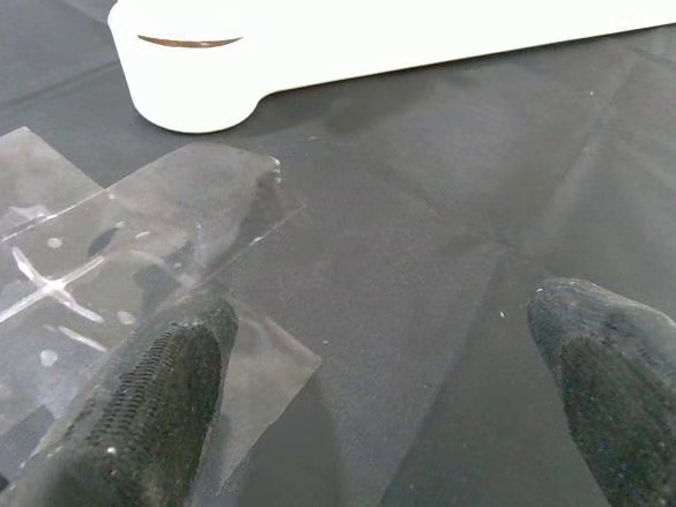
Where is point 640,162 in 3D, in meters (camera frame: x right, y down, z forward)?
(0.161, -0.048, 0.243)

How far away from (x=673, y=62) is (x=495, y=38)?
140 mm

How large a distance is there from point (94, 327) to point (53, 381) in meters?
0.02

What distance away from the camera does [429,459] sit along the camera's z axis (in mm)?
145

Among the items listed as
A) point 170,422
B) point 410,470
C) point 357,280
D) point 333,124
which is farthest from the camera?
point 333,124

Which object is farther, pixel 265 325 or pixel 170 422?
pixel 265 325

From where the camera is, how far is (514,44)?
0.29 m

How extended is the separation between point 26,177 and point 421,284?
0.16 m

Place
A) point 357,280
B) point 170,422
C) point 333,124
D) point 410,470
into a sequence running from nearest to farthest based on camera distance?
point 170,422 → point 410,470 → point 357,280 → point 333,124

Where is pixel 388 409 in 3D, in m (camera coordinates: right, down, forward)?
(0.017, 0.051, 0.152)

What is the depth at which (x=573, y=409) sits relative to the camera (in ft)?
0.27

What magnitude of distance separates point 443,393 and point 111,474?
0.392 ft

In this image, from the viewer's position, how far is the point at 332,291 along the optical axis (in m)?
0.18

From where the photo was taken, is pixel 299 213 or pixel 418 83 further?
pixel 418 83

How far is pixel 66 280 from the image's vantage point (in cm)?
16.4

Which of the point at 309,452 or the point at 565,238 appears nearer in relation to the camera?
the point at 309,452

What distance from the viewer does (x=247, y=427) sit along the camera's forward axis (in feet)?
0.47

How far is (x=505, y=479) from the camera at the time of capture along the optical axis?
0.467 feet

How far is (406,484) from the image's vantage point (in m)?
0.14

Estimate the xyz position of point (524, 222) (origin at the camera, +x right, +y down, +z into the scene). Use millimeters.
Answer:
(83, -14, 208)

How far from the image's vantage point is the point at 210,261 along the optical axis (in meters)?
0.18

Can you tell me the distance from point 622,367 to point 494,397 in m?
0.10

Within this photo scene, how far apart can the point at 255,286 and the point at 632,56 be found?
308 mm
